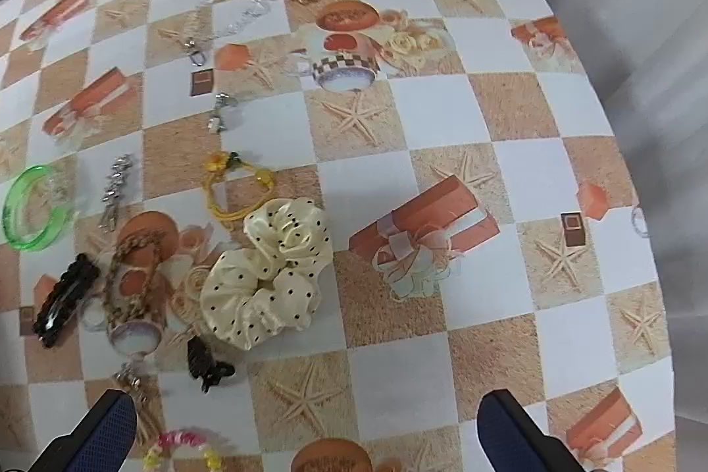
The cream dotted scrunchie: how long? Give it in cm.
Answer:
about 9.8 cm
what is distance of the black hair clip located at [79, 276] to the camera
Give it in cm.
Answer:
about 27.5 cm
